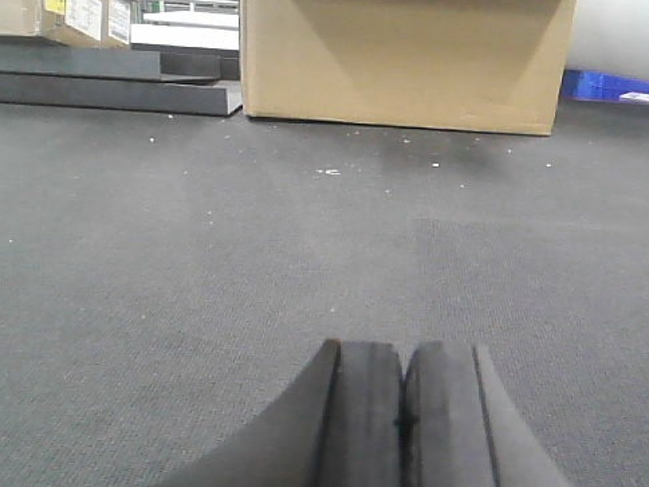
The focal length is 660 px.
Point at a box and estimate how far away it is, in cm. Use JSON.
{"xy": [389, 39], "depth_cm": 87.3}
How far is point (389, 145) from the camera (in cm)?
83.2
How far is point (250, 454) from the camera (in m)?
0.081
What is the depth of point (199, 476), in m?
0.075
